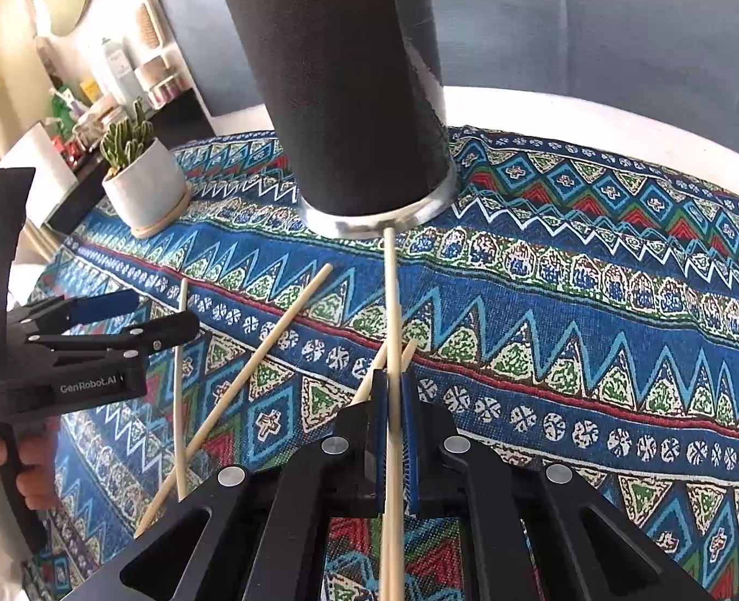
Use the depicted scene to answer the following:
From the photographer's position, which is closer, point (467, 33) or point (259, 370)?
point (259, 370)

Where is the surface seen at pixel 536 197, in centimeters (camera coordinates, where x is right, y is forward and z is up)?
(10.6, 18.7, 6.6)

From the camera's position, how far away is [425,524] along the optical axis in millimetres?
102

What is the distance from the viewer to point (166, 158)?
0.25 m

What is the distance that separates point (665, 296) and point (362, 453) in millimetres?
168

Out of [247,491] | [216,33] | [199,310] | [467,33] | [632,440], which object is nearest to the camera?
[247,491]

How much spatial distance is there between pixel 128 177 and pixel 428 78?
25.7cm

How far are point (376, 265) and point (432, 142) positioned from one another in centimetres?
7.7

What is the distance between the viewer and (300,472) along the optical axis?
0.225 feet

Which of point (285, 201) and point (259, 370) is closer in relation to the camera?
point (259, 370)

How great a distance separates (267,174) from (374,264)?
0.498 feet

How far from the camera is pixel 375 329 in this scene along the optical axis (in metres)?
0.16

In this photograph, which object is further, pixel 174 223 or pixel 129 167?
pixel 174 223

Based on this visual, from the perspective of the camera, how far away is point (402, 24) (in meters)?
0.11

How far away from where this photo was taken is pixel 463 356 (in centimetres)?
13.9

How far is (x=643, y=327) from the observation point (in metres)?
0.12

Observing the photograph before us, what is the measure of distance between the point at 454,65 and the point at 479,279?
27.7cm

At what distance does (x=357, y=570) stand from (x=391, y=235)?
0.524 ft

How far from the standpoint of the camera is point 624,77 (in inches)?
7.78

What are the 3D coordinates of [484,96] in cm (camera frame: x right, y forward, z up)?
(12.3, 29.9, 22.2)

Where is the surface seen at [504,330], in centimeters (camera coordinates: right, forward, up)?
(6.1, 14.2, -1.4)

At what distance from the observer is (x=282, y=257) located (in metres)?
0.20

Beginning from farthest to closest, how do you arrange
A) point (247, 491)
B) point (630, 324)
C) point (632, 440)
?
point (630, 324), point (632, 440), point (247, 491)
